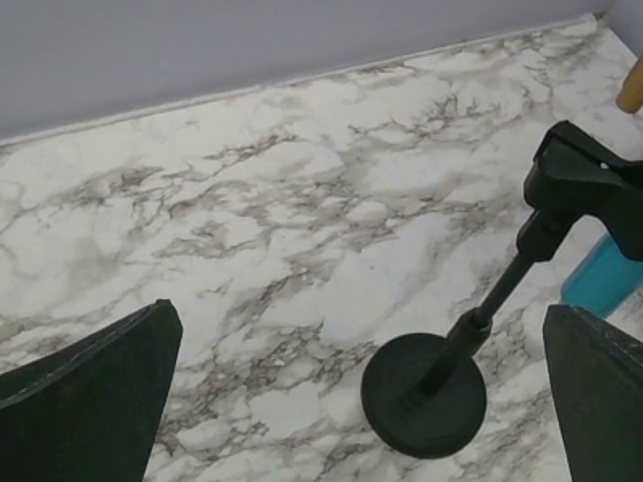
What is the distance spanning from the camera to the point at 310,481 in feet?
1.624

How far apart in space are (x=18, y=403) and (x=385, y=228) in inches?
21.80

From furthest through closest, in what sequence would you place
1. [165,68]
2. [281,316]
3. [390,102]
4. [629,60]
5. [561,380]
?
[629,60]
[390,102]
[165,68]
[281,316]
[561,380]

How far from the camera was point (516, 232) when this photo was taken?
0.654m

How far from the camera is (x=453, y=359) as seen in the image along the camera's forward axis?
0.461m

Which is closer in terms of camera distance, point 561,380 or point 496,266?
point 561,380

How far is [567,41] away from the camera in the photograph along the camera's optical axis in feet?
2.791

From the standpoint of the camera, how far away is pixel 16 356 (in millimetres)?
525

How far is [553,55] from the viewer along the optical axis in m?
0.830

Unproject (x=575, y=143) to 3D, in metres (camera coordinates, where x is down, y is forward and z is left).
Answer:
(-0.047, 0.289, -0.121)

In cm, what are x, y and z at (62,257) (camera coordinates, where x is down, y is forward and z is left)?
(1.5, 57.7, 22.4)

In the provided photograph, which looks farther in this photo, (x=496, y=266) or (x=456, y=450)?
(x=496, y=266)

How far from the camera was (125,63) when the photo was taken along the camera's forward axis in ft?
2.088

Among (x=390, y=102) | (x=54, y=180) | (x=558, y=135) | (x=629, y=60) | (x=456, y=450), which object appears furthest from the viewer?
(x=629, y=60)

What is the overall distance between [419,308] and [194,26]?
35.0cm

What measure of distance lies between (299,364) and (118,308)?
0.527 feet

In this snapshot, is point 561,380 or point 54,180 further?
point 54,180

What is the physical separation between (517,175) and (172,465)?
0.464 m

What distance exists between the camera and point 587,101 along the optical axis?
78.9cm

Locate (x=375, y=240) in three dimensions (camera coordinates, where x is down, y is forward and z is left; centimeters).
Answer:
(-0.1, 62.7, -5.5)

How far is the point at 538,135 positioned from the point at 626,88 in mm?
170

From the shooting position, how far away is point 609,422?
10.2cm

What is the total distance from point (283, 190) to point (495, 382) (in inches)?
10.97
